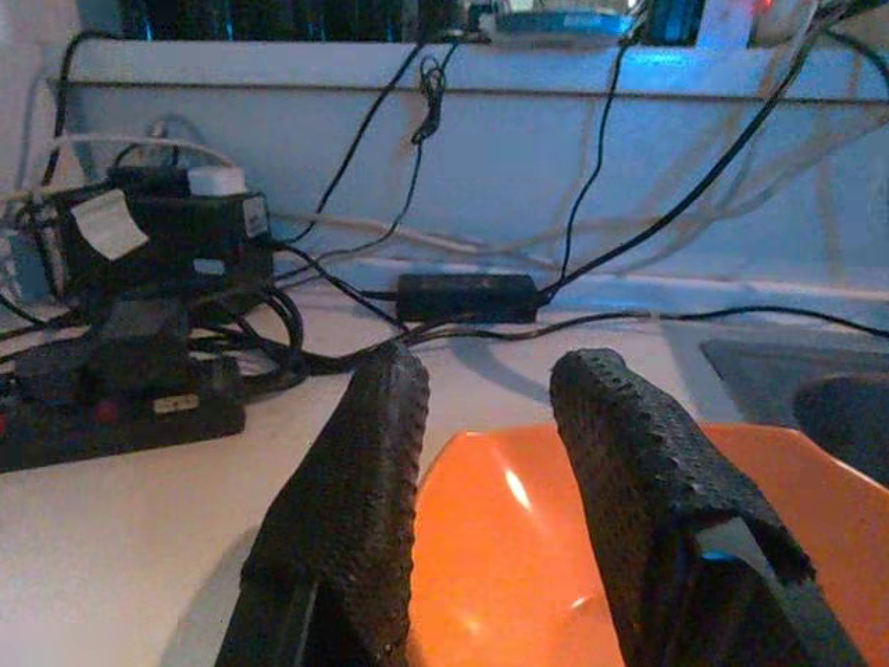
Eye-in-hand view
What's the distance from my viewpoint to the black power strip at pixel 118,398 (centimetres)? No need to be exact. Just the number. 33
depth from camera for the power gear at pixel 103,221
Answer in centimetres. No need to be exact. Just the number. 45
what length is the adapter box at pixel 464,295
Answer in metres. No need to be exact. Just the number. 0.14
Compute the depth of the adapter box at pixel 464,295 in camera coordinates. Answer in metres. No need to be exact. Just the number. 0.51
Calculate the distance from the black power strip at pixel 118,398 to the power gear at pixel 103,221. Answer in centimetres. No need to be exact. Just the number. 19
